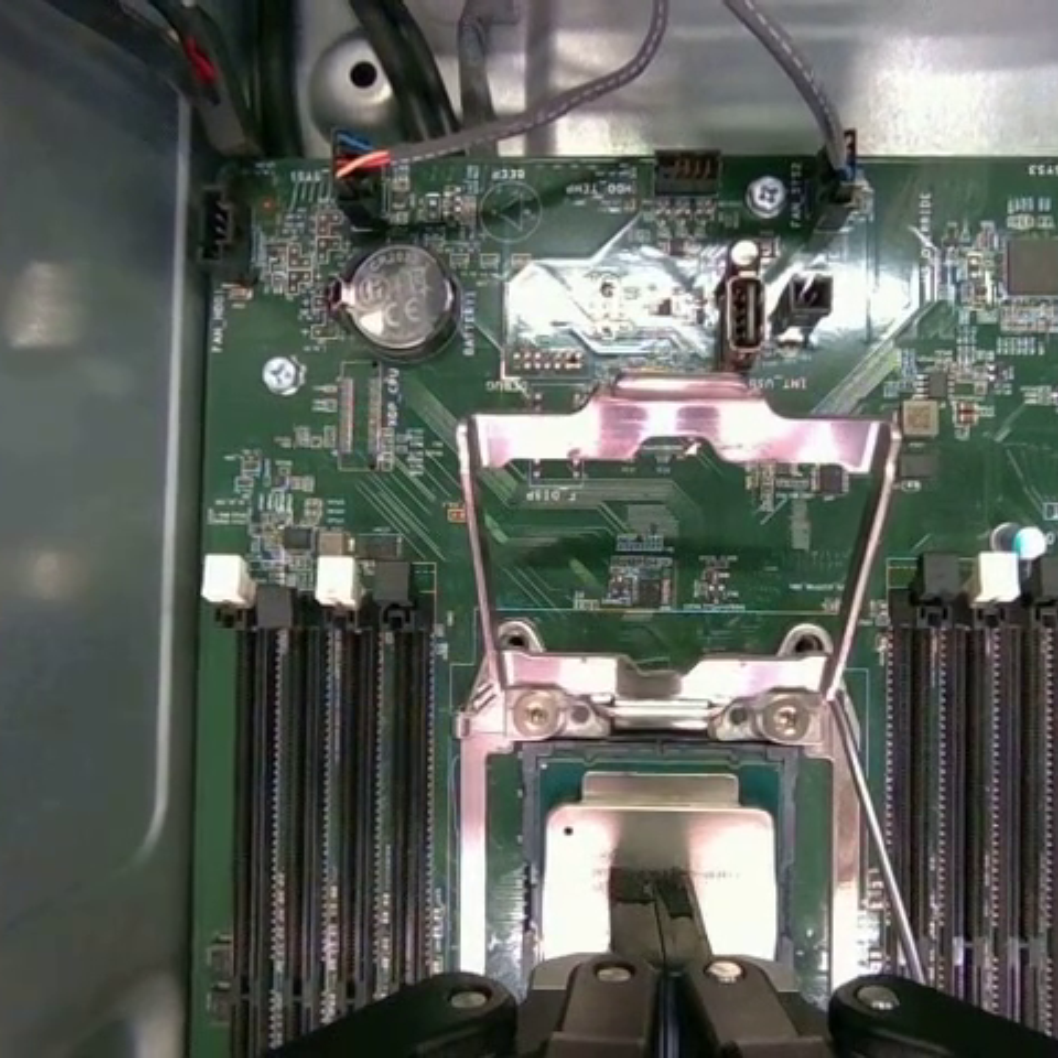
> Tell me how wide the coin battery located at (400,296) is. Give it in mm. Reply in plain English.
About 23 mm across.
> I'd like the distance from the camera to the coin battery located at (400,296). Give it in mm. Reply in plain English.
The camera is 165 mm from the coin battery located at (400,296).
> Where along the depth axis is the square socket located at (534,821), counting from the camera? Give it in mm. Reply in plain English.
Close to 162 mm.
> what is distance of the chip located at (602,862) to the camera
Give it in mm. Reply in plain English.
That's 158 mm.
